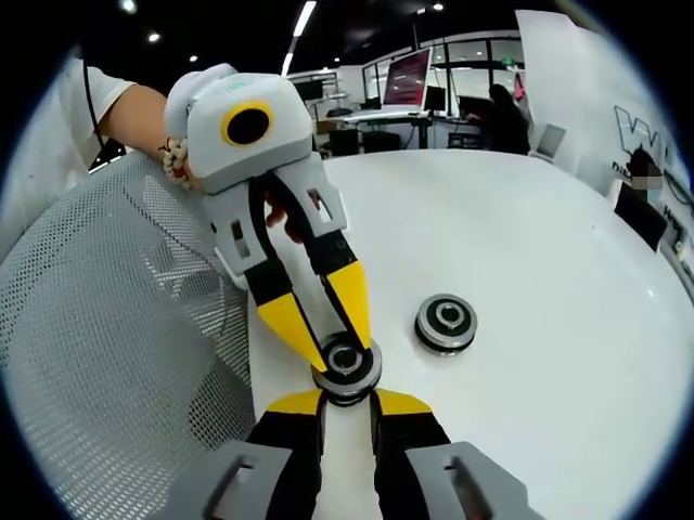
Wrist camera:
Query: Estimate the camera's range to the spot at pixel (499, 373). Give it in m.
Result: It's roughly 0.121 metres from the lens.
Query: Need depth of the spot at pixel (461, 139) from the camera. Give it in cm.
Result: 159.3 centimetres.
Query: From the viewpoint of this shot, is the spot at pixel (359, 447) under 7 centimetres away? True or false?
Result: False
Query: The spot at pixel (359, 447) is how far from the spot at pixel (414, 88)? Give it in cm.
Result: It comes to 82.6 centimetres.
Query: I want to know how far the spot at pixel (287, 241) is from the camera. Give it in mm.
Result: It's roughly 259 millimetres from the lens.
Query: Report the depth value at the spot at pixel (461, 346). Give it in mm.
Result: Depth: 131 millimetres.
